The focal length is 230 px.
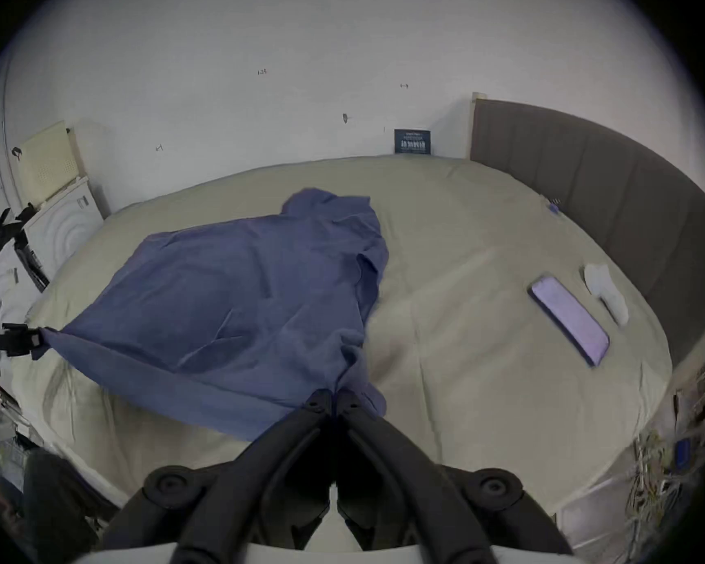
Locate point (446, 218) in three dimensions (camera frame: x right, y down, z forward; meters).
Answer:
(0.193, -0.131, 0.441)

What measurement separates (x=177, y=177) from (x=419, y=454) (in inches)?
56.57

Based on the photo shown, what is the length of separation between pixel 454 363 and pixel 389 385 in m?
0.07

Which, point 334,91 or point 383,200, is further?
point 334,91

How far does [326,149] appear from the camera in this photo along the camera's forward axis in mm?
960

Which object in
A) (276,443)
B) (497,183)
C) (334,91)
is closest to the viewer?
(276,443)

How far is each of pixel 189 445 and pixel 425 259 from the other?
388mm

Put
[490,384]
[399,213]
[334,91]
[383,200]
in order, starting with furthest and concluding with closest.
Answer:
1. [334,91]
2. [383,200]
3. [399,213]
4. [490,384]

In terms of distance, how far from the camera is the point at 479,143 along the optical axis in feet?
2.64

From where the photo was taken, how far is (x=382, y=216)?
1.495 feet

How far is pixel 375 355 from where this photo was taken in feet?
0.78

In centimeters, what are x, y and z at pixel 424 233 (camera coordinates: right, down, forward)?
(12.9, -8.8, 40.1)

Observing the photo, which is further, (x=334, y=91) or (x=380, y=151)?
(x=380, y=151)

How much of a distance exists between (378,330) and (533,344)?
0.20m

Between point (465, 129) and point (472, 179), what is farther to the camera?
point (465, 129)

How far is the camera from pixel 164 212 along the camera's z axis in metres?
0.66

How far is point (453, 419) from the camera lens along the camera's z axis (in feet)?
0.59

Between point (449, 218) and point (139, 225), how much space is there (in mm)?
1014

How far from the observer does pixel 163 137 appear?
30.37 inches

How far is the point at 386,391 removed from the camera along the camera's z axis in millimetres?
207

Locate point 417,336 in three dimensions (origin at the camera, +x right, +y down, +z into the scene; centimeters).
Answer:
(7.4, 6.1, 25.2)

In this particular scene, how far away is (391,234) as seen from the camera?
1.328ft

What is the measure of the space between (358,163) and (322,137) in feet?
0.84
